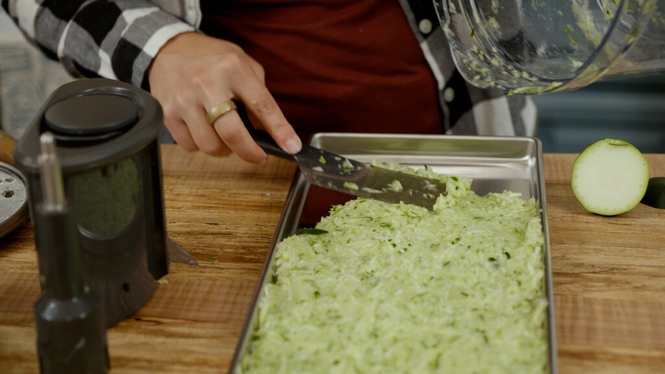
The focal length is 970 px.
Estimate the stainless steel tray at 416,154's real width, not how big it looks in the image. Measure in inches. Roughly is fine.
It measures about 9 in.
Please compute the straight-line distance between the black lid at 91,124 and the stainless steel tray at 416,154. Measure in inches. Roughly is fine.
Around 14 in, point to point.
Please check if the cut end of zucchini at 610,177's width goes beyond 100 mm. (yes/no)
No
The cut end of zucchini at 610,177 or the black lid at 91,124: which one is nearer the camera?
The black lid sits closer.
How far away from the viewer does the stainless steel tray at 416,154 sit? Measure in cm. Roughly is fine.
It's roughly 88 cm from the lens.
